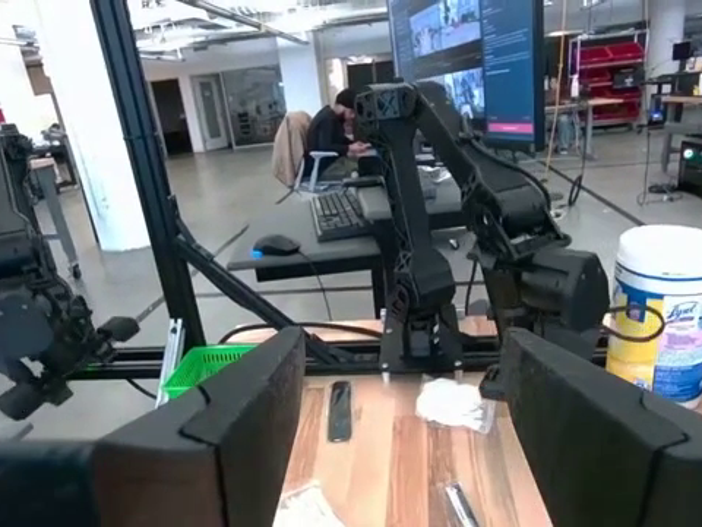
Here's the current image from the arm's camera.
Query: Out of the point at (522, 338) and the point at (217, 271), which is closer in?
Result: The nearer one is the point at (522, 338).
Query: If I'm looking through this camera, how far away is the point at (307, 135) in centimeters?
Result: 361.2 centimetres, roughly.
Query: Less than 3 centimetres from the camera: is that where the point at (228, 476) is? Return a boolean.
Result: false
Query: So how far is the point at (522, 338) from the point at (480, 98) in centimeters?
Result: About 101.8 centimetres apart.
